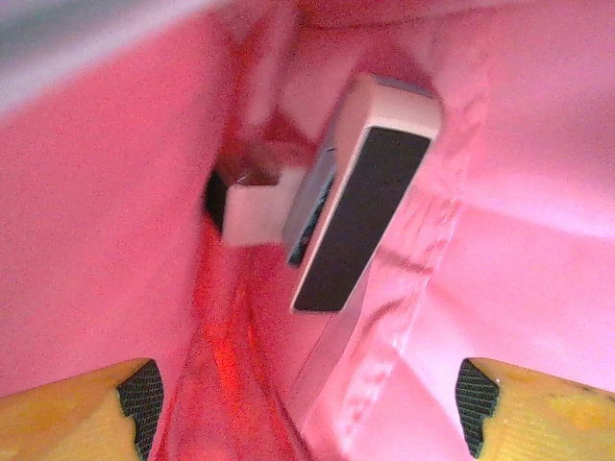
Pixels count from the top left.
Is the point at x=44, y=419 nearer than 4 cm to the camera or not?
no

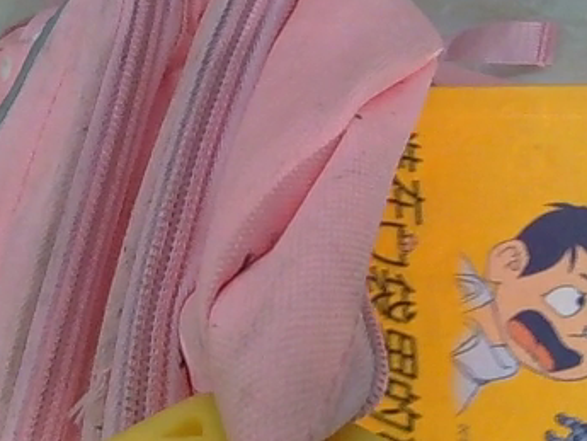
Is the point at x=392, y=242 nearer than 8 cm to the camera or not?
no

